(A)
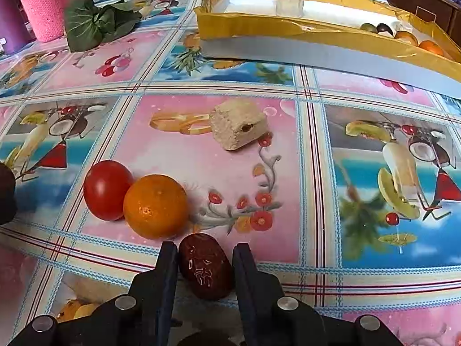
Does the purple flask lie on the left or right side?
left
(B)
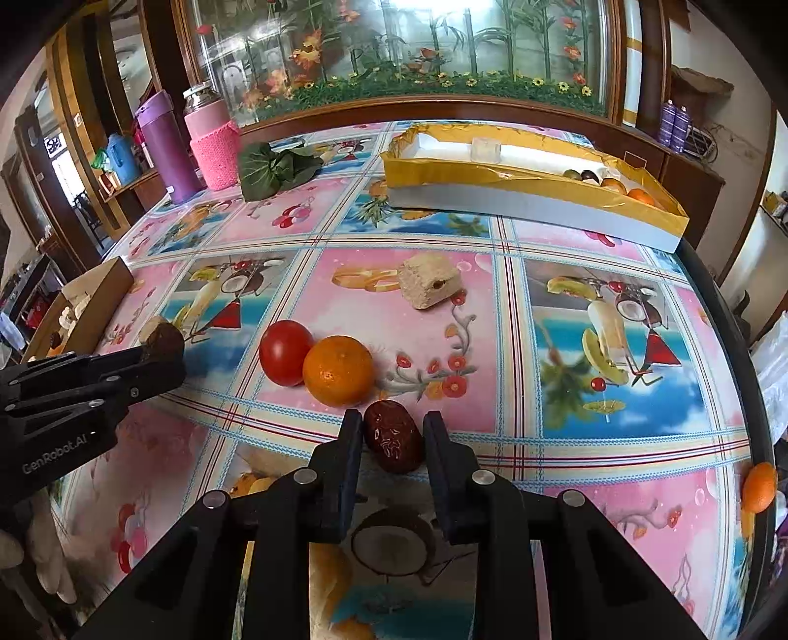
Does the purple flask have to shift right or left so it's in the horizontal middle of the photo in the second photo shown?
right
